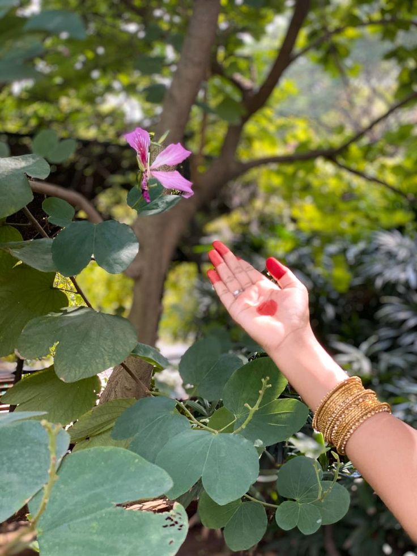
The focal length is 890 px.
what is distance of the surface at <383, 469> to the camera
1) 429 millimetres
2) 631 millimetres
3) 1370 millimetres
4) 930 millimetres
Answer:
4)
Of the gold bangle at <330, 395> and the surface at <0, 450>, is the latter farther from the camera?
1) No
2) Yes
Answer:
1)
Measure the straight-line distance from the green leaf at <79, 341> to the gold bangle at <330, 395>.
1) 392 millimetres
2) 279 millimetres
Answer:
2)
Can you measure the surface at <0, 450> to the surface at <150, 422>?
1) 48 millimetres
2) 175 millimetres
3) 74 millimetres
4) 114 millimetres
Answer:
2)
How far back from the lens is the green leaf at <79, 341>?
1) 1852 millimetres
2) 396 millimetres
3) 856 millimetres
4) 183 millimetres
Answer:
3)
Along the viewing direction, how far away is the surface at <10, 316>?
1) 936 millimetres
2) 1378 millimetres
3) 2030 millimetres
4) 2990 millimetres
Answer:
1)
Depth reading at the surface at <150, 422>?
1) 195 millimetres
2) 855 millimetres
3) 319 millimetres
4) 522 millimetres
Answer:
2)
